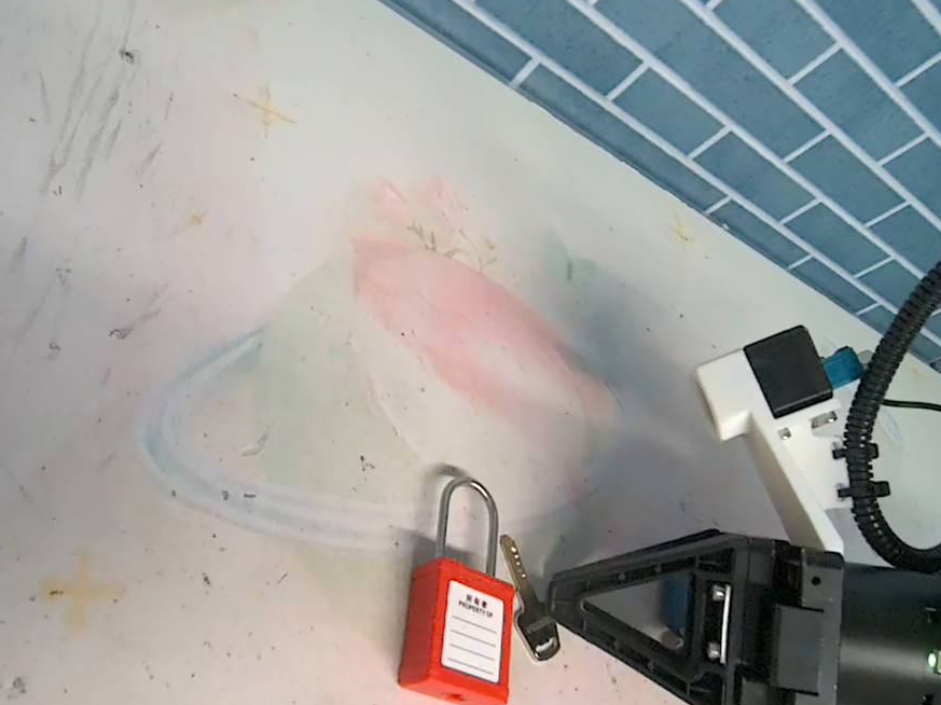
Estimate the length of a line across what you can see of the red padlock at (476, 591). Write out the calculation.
Actual size ≈ 4.2 cm
Endpoints: (411, 583), (514, 597)
Size in pixels = sqrt((514 - 411)^2 + (597 - 583)^2) = 104 px
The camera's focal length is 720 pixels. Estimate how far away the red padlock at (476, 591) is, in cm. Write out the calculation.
Depth = focal length * actual size / size in pixels = 720 * 4.2 / 104 = 29.1 cm
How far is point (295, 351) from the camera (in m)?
0.300
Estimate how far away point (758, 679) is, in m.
0.267
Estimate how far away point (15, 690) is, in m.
0.205
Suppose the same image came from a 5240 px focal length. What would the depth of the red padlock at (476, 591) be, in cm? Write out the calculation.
Depth = focal length * actual size / size in pixels = 5240 * 4.2 / 104 = 211.6 cm
